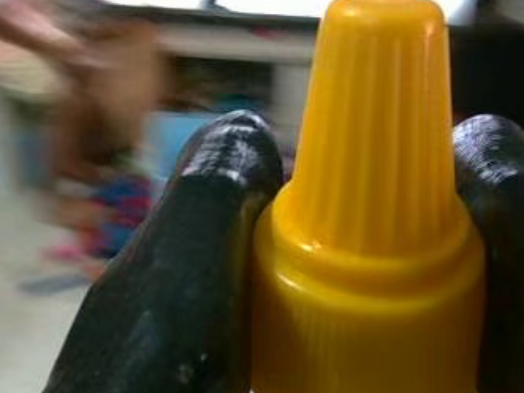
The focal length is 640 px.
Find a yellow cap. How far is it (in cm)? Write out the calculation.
Location: (371, 257)
Edges: (257, 226), (474, 226)
Size in the image = 474 - 257 = 217 px
Physical size ≈ 2.4 cm
Depth = focal length * physical size / size in the image = 640 * 2.4 / 217 = 7.1 cm
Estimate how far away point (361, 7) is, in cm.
6.6
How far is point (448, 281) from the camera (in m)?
0.066
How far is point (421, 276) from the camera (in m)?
0.065
